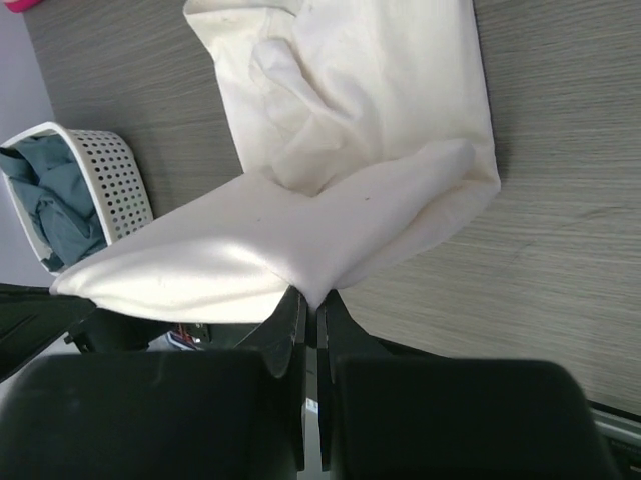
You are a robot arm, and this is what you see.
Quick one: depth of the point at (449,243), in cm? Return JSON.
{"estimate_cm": 32.3}
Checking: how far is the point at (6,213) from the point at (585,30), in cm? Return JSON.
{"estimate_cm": 87.3}
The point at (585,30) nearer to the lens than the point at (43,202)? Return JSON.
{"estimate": true}
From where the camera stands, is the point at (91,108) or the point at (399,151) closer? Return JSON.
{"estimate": "point at (399,151)"}
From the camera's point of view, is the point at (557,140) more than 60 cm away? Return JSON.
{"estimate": false}
